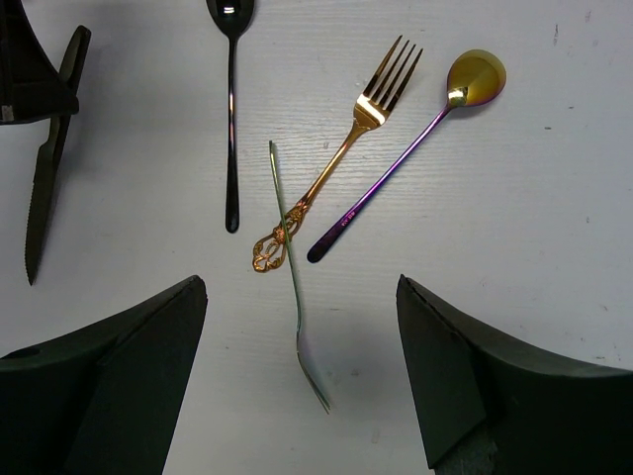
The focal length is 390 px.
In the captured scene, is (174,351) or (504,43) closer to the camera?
(174,351)

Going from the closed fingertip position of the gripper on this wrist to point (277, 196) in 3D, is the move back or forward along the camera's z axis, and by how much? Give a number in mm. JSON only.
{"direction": "forward", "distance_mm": 157}

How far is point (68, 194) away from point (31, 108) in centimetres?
8.8

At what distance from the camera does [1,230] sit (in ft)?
1.103

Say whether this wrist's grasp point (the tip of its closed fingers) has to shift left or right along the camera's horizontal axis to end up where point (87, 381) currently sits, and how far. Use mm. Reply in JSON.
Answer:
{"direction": "left", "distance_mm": 37}

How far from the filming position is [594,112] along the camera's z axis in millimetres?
280

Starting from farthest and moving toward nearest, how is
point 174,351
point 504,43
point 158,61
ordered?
1. point 158,61
2. point 504,43
3. point 174,351

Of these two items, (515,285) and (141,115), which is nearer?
(515,285)

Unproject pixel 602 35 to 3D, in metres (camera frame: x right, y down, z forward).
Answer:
(0.207, -0.151, 0.278)

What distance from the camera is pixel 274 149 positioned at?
0.307 m

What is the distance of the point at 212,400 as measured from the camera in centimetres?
31.8

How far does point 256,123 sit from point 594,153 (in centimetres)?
25.5

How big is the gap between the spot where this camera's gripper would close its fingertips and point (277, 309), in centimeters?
16.7

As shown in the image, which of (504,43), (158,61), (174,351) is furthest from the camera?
(158,61)

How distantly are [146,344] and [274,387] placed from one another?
0.233 metres

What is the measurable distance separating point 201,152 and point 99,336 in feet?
0.823

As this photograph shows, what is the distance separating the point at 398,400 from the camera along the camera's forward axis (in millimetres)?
301

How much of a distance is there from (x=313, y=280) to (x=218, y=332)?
9.0 cm

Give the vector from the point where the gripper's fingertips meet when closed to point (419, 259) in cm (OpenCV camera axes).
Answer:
(8.5, -0.4, 14.7)

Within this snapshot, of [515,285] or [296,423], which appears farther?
[296,423]

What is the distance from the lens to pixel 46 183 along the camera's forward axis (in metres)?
0.328

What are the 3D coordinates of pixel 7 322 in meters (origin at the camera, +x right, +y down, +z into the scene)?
(-0.273, 0.069, 0.338)

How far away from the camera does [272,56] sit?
1.003ft

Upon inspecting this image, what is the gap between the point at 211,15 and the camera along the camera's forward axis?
30.4 cm

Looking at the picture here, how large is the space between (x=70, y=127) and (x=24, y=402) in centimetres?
34.0

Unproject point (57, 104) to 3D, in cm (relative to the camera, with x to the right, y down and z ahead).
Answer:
(-18.8, -10.1, 27.8)

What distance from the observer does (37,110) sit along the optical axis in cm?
26.3
